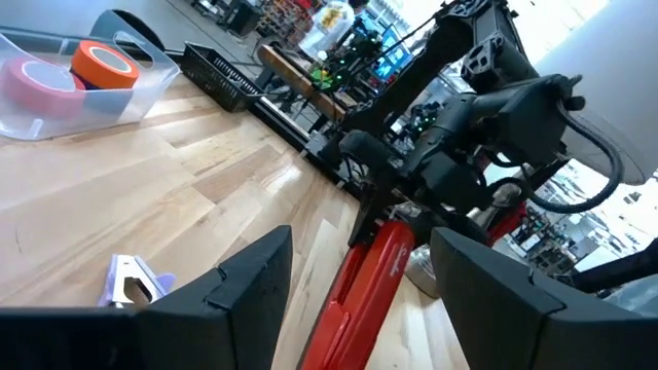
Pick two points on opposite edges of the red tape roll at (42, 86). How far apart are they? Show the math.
True size ≈ 4.2 cm
Opposite edges: (33, 111), (49, 64)
Apparent size = √((49 − 33)² + (111 − 64)²) = 50 px
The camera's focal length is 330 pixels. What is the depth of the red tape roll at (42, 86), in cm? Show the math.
Distance from the camera = focal length × true size ÷ apparent size = 330 × 4.2 ÷ 50 = 27.7 cm
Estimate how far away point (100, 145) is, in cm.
34.8
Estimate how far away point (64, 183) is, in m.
0.282
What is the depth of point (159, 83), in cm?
40.1
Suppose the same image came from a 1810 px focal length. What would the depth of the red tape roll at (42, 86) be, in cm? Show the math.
Distance from the camera = focal length × true size ÷ apparent size = 1810 × 4.2 ÷ 50 = 152.0 cm
